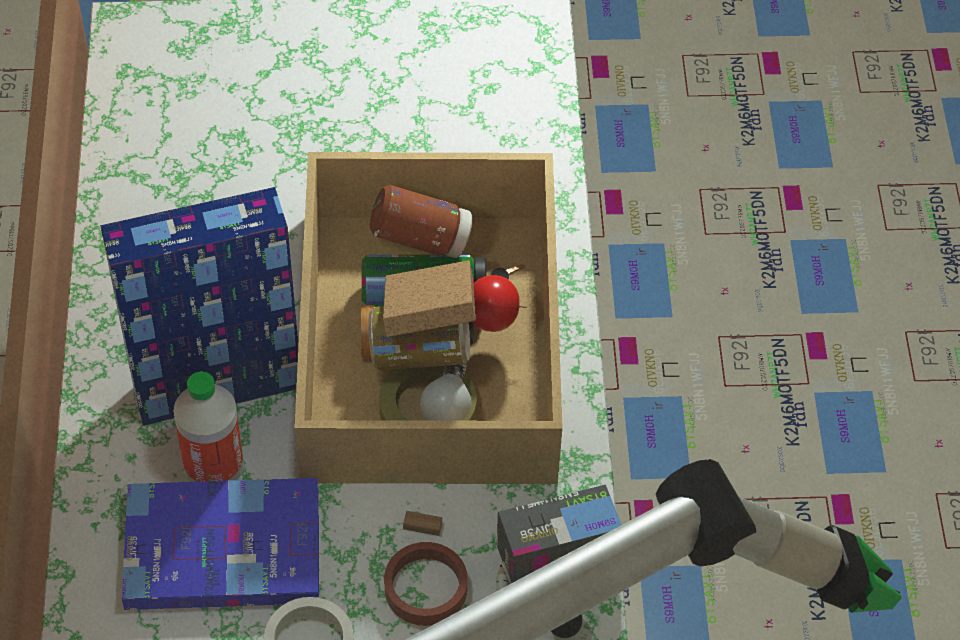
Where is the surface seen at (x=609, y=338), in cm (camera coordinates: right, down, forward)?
(21.9, 3.1, 371.3)

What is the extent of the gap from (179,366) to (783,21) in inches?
77.33

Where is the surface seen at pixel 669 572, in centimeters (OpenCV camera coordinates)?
(29.9, 39.8, 345.5)

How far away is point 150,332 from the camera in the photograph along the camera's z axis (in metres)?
2.448

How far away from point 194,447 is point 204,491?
0.069m

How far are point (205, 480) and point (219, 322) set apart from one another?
191mm

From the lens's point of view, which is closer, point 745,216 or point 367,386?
point 367,386

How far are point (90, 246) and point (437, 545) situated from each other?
62.0 centimetres

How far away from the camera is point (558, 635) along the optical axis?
242.1 cm

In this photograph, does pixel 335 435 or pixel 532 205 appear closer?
pixel 335 435

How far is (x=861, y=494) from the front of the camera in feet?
11.625

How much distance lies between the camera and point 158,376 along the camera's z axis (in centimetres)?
252.0

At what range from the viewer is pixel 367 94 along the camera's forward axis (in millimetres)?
2897

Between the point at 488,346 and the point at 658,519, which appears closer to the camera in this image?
the point at 658,519

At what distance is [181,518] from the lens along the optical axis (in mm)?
2492

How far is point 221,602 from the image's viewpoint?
2.448 metres

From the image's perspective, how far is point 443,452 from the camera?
8.193 feet
